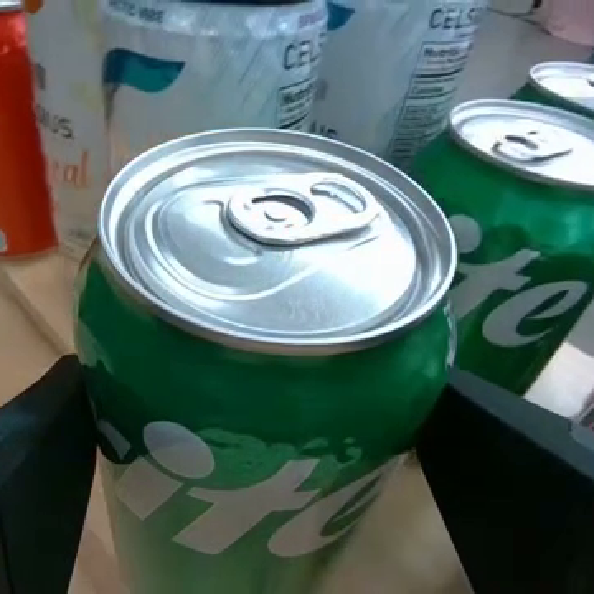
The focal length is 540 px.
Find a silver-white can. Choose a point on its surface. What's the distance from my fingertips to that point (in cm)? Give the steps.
Where the fingertips would meet: pixel (271, 385), depth ≈ 10.9 cm
Silver-white can: pixel (210, 65), depth ≈ 11.5 cm
Forward = object depth - fingertip depth = 11.5 - 10.9 = 0.6 cm
Right of the fingertips ≈ -1.2 cm
Down from the fingertips ≈ -6.7 cm
Distance = √(forward² + right² + down²) = √(0.6² + (-1.2)² + (-6.7)²) = 6.8 cm
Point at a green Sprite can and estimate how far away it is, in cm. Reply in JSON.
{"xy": [532, 174], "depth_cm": 13.3}
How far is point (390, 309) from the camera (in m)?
0.073
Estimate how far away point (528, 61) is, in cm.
337.8
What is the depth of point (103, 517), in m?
0.231
